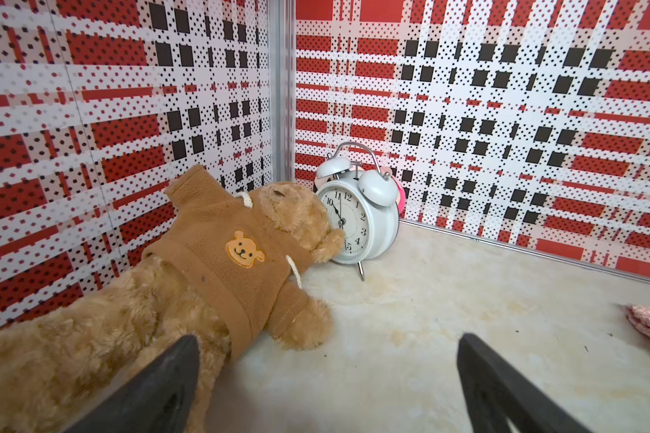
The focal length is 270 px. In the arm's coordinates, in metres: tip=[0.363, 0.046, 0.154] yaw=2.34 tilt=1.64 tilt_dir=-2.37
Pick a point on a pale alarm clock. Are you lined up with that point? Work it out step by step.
Pale alarm clock: pixel (360, 195)
Where the gripper would land if lowered straight down: below the image
Error right in the image: about 0.042 m
Error up in the image: about 0.221 m
Image right, in the arm's axes = (cos(yaw), sin(yaw)) = (cos(2.34), sin(2.34)) = (-0.696, 0.718)
Image up, in the arm's axes = (-sin(yaw), cos(yaw)) = (-0.718, -0.696)
Move = error right * image right + error up * image up = 0.042 * (-0.696, 0.718) + 0.221 * (-0.718, -0.696) = (-0.188, -0.124) m
Goal = tip + move = (0.363, 0.046) + (-0.188, -0.124) = (0.175, -0.078) m
Distance to move = sqrt((-0.188)^2 + (-0.124)^2) = 0.225 m
Lined up (within 0.02 m)? 0.225 >= 0.02, so no
